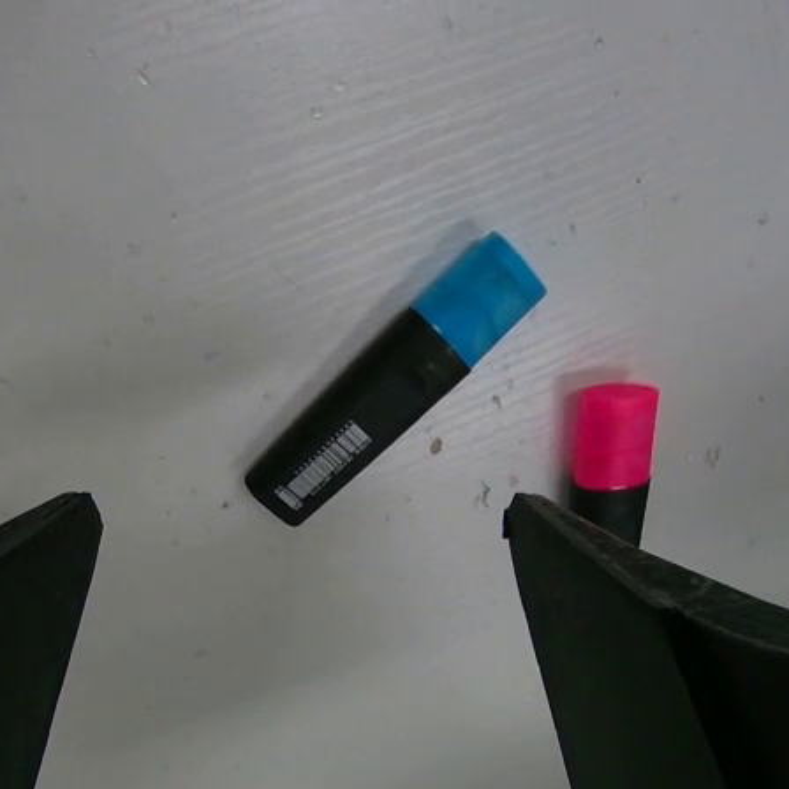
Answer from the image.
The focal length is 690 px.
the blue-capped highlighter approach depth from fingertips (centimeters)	6
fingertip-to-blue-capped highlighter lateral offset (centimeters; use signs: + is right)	4
